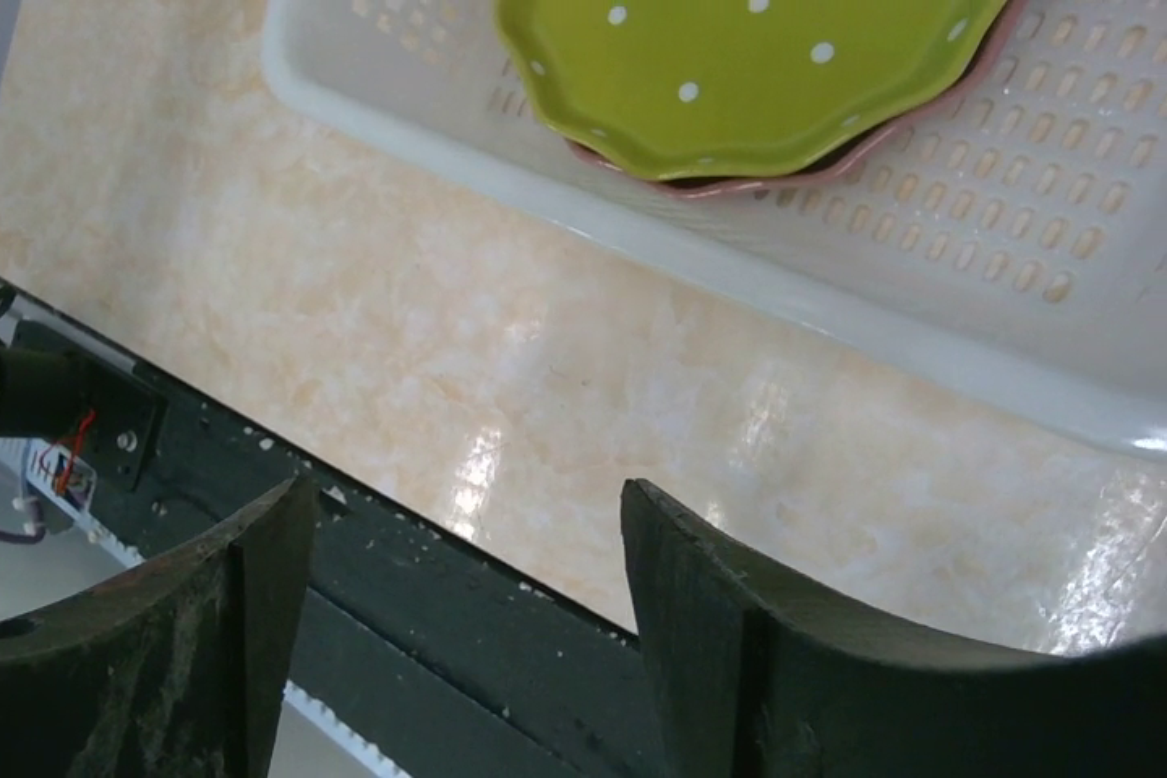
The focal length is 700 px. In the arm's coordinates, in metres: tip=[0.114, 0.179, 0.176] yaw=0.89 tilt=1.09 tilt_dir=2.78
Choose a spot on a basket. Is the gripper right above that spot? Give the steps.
Basket: pixel (973, 260)
Going straight down, the gripper lands at: (680, 488)
Offset right in the image ≈ 0.108 m
Offset up in the image ≈ 0.080 m
Image right, in the arm's axes = (cos(yaw), sin(yaw)) = (cos(0.89), sin(0.89)) = (0.629, 0.777)
Image up, in the arm's axes = (-sin(yaw), cos(yaw)) = (-0.777, 0.629)
Move = offset right × image right + offset up × image up = 0.108 × (0.629, 0.777) + 0.080 × (-0.777, 0.629) = (0.006, 0.134) m
New position = tip + move = (0.114, 0.179) + (0.006, 0.134) = (0.120, 0.313) m
Distance to move = √(0.006² + 0.134²) = 0.134 m
Lined up (within 0.02 m)? 0.134 ≥ 0.02, so no
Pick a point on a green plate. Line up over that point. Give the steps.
Green plate: pixel (705, 88)
Going straight down, the gripper lands at: (680, 488)
Offset right in the image ≈ 0.025 m
Offset up in the image ≈ 0.153 m
Image right, in the arm's axes = (cos(yaw), sin(yaw)) = (cos(0.89), sin(0.89)) = (0.629, 0.777)
Image up, in the arm's axes = (-sin(yaw), cos(yaw)) = (-0.777, 0.629)
Move = offset right × image right + offset up × image up = 0.025 × (0.629, 0.777) + 0.153 × (-0.777, 0.629) = (-0.103, 0.116) m
New position = tip + move = (0.114, 0.179) + (-0.103, 0.116) = (0.011, 0.295) m
Distance to move = √((-0.103)² + 0.116²) = 0.155 m
Already lined up (within 0.02 m)? 0.155 ≥ 0.02, so no
